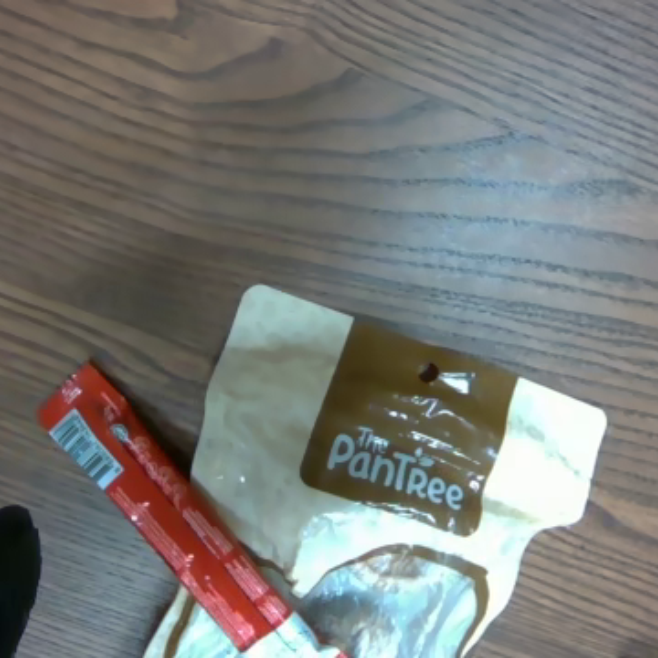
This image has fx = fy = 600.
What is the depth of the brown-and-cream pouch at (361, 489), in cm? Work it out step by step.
Real span ≈ 13.4 cm
Opposite edges: (201, 435), (525, 545)
Apparent span = sqrt((525 - 201)^2 + (545 - 435)^2) = 342 px
Depth = focal length * real span / apparent span = 600 * 13.4 / 342 = 23.5 cm
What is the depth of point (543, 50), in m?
0.220
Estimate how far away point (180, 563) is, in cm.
22.7
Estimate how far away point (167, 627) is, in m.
0.235
